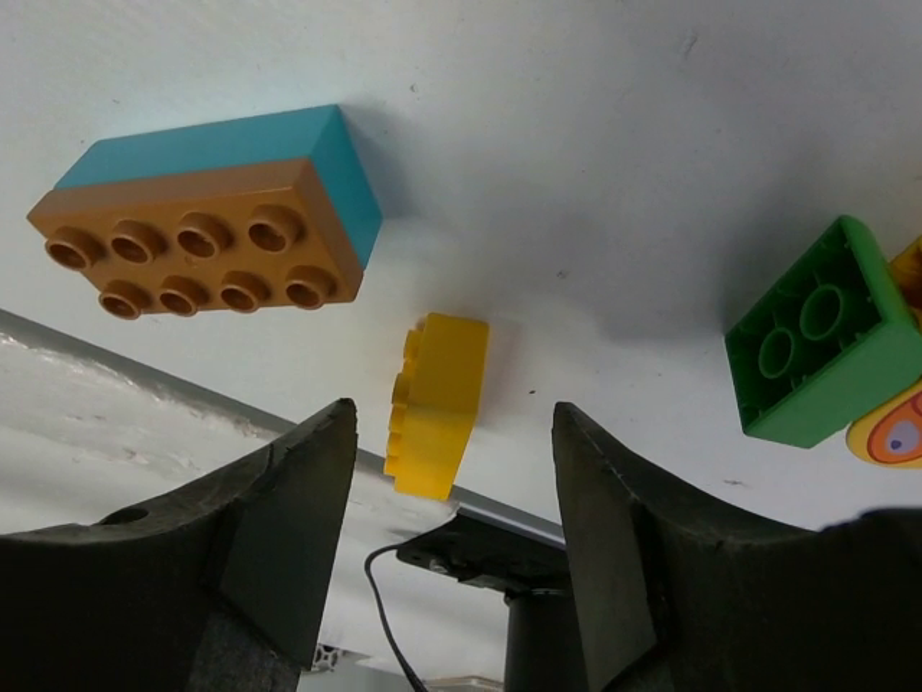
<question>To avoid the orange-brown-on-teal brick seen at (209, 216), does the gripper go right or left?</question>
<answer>Right</answer>
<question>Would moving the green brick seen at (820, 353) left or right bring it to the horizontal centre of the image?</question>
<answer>Left</answer>
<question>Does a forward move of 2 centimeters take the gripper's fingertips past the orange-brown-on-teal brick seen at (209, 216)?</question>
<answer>Yes</answer>
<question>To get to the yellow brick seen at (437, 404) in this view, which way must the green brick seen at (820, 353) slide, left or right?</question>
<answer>Left</answer>
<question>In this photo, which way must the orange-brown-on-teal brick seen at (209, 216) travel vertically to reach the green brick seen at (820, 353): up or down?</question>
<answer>Down</answer>
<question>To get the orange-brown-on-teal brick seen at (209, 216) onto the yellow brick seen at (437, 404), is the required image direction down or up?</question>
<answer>Down</answer>
